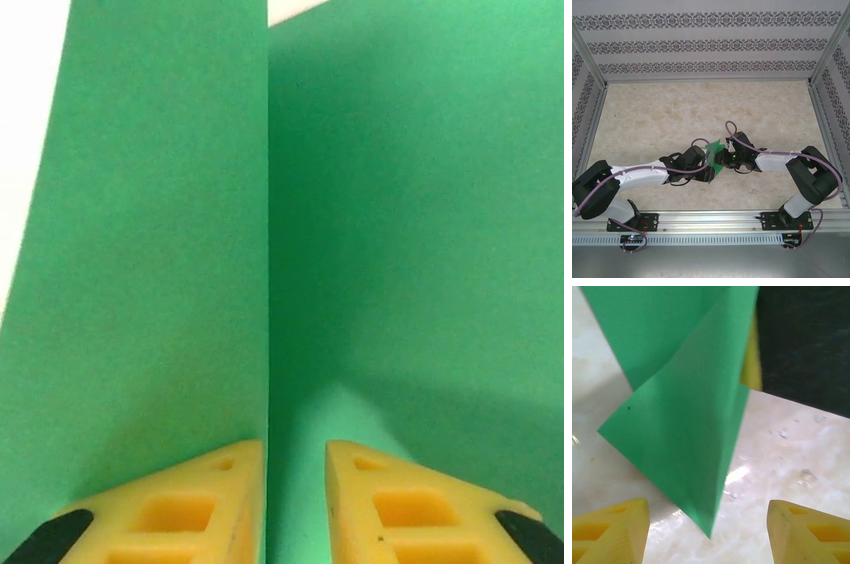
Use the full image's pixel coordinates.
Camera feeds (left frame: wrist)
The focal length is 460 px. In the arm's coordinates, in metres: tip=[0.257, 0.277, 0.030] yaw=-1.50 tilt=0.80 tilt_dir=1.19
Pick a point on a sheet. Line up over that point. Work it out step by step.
Sheet: pixel (422, 235)
Where the gripper would land: (354, 429)
Offset right in the picture ≈ 0.017 m
Offset up in the picture ≈ 0.045 m
Picture right, in the arm's axes = (cos(yaw), sin(yaw)) = (cos(-1.50), sin(-1.50)) = (0.071, -0.997)
Picture up, in the arm's axes = (-sin(yaw), cos(yaw)) = (0.997, 0.071)
Move = offset right × picture right + offset up × picture up = 0.017 × (0.071, -0.997) + 0.045 × (0.997, 0.071) = (0.046, -0.014) m
Target = tip + move = (0.257, 0.277) + (0.046, -0.014) = (0.303, 0.263) m
Distance to move = √(0.046² + (-0.014)²) = 0.048 m
Already lined up (within 0.02 m)? 0.048 ≥ 0.02, so no
